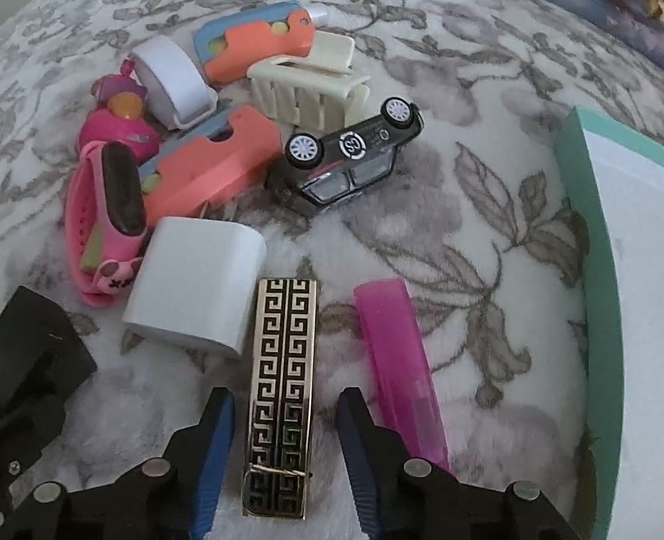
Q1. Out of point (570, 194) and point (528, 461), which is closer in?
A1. Point (528, 461).

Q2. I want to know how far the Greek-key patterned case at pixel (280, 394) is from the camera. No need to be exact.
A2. Roughly 11cm.

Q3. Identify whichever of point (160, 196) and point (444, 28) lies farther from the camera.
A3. Point (444, 28).

